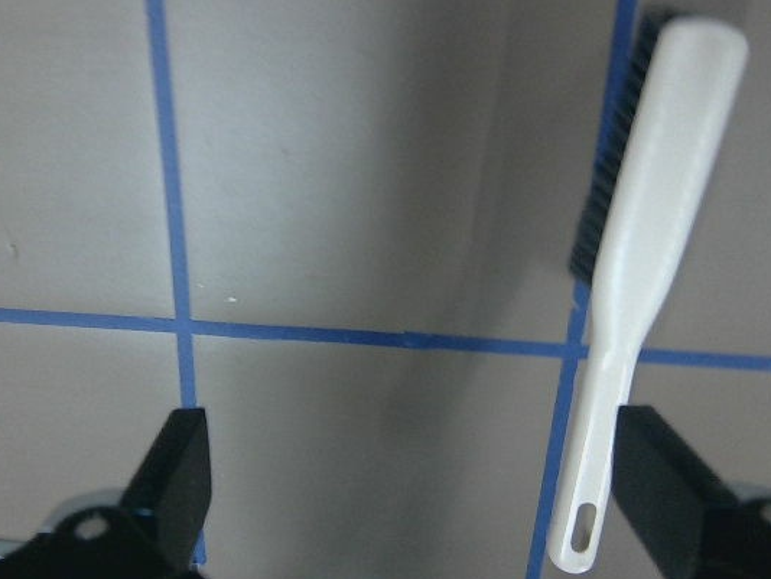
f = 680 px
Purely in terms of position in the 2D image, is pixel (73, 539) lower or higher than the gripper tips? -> lower
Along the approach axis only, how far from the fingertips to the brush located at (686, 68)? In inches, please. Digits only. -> 6.2
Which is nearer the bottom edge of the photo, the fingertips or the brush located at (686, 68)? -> the fingertips
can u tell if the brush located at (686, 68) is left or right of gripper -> right
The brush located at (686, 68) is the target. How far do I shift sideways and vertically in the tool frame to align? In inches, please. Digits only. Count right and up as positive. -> 5.0, 3.5
